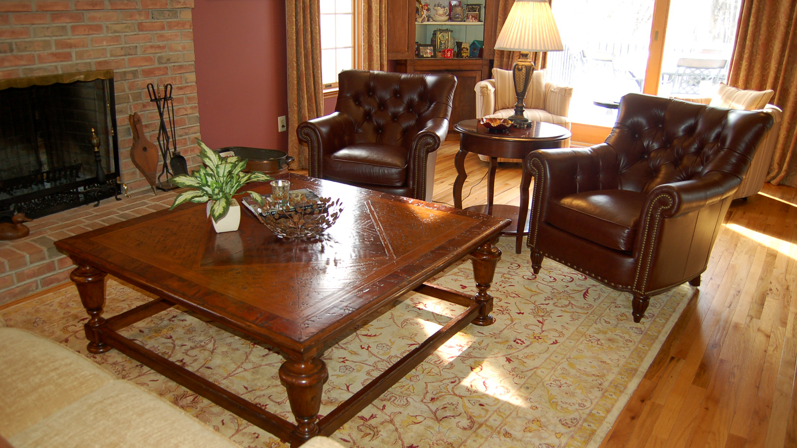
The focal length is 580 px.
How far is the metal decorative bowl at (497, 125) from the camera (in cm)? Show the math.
Endpoints: (478, 121), (513, 124)
Actual size ≈ 21.2 cm
Apparent size = √((513 - 478)² + (124 - 121)²) = 35 px
Distance from the camera = focal length · actual size / apparent size = 580 · 21.2 / 35 = 351.3 cm
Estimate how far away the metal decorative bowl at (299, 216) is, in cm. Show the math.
Endpoints: (255, 211), (342, 211)
Actual size ≈ 32.5 cm
Apparent size = 342 - 255 = 87 px
Distance from the camera = focal length · actual size / apparent size = 580 · 32.5 / 87 = 216.7 cm
